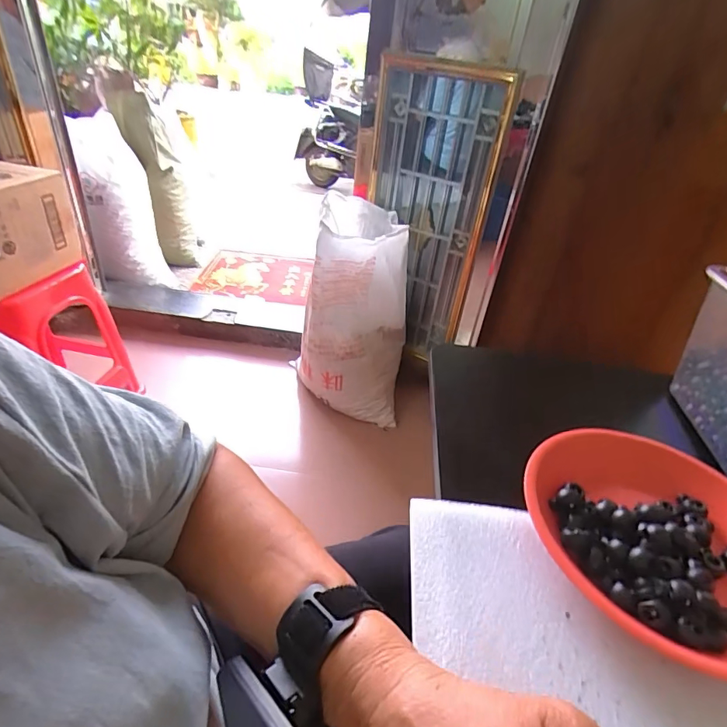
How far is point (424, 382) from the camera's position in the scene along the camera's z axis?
54.73 inches

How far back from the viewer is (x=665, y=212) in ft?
4.570

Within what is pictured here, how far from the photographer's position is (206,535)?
29.9cm

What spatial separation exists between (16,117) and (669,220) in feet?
6.543

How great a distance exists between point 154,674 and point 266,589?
67 millimetres

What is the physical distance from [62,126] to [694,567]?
6.159 ft

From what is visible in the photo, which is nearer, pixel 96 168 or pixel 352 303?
pixel 352 303

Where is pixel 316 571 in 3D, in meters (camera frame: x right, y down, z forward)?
(-0.028, 0.122, 0.265)

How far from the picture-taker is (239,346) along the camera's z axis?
1754 mm

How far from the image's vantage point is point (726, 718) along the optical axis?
0.254 m

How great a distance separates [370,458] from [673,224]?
1222 millimetres

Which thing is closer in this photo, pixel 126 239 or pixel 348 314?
pixel 348 314

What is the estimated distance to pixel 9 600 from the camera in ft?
0.565

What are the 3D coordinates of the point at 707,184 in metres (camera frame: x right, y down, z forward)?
(0.971, -0.505, 1.270)

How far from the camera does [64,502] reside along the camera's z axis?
0.213 metres

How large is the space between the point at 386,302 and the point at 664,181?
886 mm

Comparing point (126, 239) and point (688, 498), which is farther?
point (126, 239)

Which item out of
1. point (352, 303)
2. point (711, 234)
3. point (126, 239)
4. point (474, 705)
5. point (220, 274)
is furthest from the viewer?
point (220, 274)

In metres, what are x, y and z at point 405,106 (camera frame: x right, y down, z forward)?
(0.114, -0.694, 1.214)

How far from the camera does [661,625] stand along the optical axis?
27.3 cm

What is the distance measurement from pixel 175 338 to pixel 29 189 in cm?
82.6

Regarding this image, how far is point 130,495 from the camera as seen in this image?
24.4 centimetres

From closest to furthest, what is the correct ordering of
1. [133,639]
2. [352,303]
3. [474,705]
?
1. [474,705]
2. [133,639]
3. [352,303]
